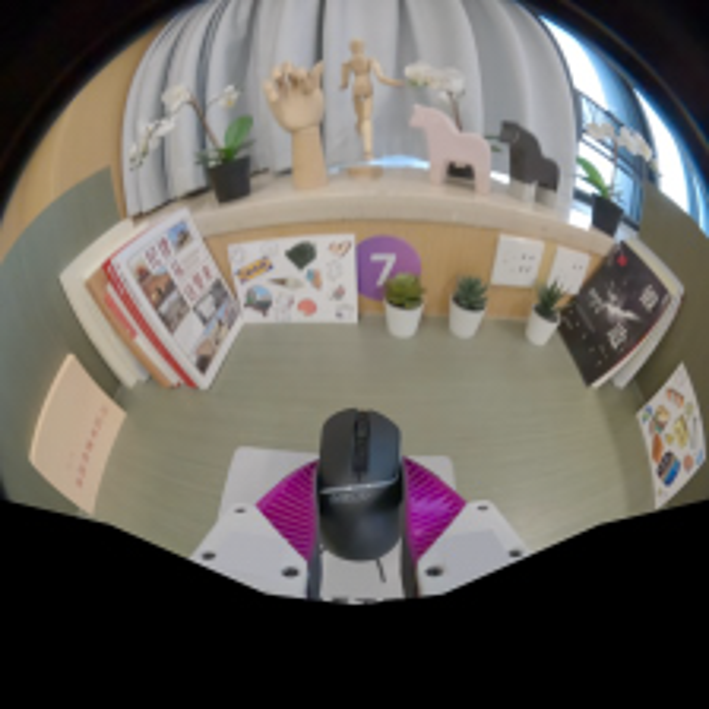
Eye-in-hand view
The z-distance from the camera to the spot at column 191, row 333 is 35 centimetres.
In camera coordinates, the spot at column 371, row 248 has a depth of 39 centimetres.
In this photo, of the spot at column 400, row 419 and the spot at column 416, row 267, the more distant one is the spot at column 416, row 267.
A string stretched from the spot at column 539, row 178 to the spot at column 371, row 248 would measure 35 centimetres.
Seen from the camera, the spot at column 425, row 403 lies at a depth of 34 centimetres.
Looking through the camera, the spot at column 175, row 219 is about 31 centimetres away.
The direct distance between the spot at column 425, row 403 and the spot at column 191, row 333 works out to 34 centimetres.
